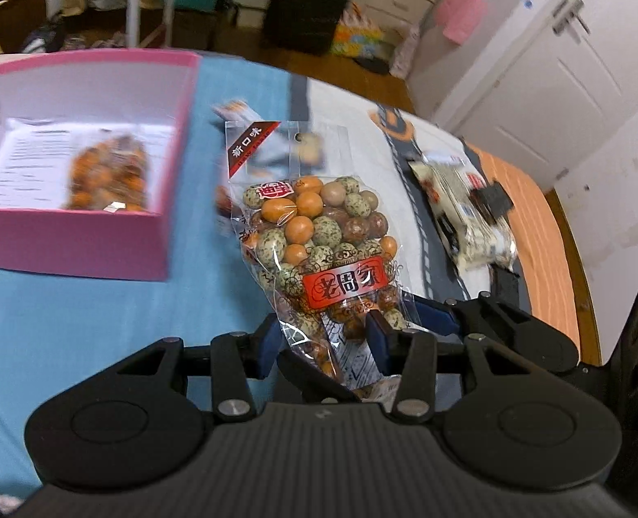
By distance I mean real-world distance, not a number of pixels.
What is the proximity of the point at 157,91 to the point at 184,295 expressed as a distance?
0.727ft

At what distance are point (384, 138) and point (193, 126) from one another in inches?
10.91

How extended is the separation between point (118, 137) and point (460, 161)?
46.9cm

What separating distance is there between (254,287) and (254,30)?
158.4cm

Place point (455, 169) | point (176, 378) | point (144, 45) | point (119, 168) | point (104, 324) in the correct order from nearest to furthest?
point (176, 378)
point (104, 324)
point (119, 168)
point (455, 169)
point (144, 45)

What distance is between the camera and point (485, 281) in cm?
35.9

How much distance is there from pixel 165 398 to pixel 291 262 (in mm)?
110

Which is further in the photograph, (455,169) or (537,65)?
(537,65)

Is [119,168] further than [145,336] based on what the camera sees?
Yes

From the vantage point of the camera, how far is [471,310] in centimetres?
17.5

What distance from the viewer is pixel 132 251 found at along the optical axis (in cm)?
18.2

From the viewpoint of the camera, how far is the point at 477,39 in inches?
35.07

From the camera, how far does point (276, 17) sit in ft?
3.48

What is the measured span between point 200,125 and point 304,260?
0.882 feet

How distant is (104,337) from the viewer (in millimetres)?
200

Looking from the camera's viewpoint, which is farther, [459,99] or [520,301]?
[459,99]

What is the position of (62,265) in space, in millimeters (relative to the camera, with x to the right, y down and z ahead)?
(-208, 8, 184)

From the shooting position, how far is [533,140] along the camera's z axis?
117.4cm

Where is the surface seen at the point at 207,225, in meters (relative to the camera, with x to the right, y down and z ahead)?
(-0.106, -0.031, 0.278)

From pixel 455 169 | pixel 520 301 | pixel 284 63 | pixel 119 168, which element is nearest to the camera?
pixel 119 168

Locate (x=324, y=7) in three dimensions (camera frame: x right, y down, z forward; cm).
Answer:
(2.3, -112.2, 102.3)

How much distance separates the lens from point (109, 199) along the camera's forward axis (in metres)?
0.22

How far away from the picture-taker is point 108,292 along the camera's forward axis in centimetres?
21.6
